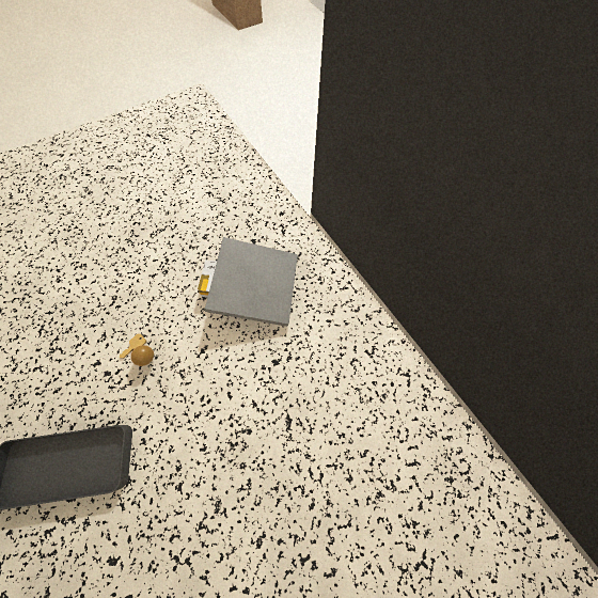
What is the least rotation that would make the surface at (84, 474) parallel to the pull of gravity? 90 degrees
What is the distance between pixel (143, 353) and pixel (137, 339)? 4 centimeters
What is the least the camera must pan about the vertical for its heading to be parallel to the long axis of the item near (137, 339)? 40 degrees
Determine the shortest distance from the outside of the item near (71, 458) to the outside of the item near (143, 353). 7 centimeters
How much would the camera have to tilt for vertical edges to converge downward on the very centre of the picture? 23 degrees
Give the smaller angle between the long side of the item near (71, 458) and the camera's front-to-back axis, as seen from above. 81 degrees
